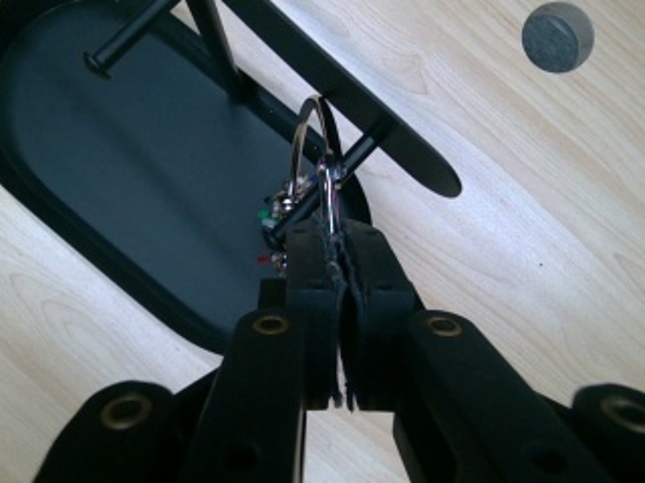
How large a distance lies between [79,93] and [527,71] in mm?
315

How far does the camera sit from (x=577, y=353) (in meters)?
0.32

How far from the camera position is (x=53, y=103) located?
11.60 inches

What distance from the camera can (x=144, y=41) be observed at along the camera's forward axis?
0.972 feet

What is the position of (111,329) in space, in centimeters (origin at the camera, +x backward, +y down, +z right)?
(-29.9, 6.2, -14.9)

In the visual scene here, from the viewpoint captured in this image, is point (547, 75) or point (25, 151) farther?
point (547, 75)

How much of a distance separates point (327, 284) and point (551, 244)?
0.926 feet

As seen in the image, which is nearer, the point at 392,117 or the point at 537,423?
the point at 537,423

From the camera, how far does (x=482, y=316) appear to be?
31.2cm

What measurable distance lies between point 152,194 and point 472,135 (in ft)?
0.75

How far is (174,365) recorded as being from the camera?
30.1cm

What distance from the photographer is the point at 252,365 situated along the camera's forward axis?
0.07 meters

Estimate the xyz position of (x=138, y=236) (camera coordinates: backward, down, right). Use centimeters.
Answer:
(-29.8, -0.4, -12.9)

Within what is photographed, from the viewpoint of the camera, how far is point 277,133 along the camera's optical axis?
0.30 metres

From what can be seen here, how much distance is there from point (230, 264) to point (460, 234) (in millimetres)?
162

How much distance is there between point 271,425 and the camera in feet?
0.17

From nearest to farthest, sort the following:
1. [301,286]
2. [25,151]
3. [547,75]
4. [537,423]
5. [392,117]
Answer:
[537,423] < [301,286] < [392,117] < [25,151] < [547,75]

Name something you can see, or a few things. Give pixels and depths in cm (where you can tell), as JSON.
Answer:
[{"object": "outermost peg", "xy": [349, 164]}, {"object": "key ring", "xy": [313, 141]}, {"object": "small grey round disc", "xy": [557, 37], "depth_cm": 31.7}]
